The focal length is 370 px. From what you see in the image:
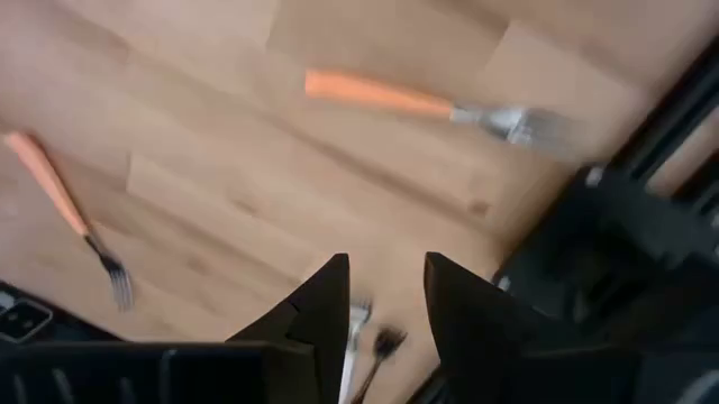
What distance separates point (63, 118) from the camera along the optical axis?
1.084 ft

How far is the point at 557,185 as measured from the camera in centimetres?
27.7

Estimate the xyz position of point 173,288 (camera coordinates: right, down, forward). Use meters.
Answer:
(-0.196, 0.091, 0.390)

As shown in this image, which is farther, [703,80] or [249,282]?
[249,282]

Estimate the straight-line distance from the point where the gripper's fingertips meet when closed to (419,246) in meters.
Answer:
0.21

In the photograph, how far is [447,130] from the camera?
0.905 feet

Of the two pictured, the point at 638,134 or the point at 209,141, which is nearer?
the point at 638,134

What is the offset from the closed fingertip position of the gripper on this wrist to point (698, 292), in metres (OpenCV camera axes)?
(0.137, 0.020, 0.047)

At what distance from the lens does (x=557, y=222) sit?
264mm

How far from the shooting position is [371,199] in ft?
1.01

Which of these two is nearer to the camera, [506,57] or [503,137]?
[506,57]

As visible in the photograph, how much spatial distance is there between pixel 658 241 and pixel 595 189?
0.05 m

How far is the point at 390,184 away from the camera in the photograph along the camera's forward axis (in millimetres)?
301

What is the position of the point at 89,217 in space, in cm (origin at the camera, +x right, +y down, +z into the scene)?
(-27.3, 1.3, 37.1)

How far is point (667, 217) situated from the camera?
0.25 metres

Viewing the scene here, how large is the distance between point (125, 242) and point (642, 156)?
45.8 cm

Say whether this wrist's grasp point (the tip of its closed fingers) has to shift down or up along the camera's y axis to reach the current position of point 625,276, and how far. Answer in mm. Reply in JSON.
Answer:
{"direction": "down", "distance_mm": 24}

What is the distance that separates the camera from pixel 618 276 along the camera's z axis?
21.7 centimetres

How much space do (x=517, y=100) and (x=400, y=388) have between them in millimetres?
309

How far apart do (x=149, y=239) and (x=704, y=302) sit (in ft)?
1.36

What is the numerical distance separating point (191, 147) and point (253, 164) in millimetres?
58

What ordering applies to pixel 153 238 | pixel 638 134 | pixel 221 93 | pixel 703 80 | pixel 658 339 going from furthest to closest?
1. pixel 153 238
2. pixel 221 93
3. pixel 638 134
4. pixel 703 80
5. pixel 658 339

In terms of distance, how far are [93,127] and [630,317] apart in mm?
420

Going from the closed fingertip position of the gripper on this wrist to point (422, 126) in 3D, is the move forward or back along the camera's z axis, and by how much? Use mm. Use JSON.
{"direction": "forward", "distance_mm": 169}

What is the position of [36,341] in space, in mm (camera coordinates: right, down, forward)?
(-353, 152, 401)

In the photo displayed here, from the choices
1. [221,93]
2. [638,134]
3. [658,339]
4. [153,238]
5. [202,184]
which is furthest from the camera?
[153,238]

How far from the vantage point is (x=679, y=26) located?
0.744 ft
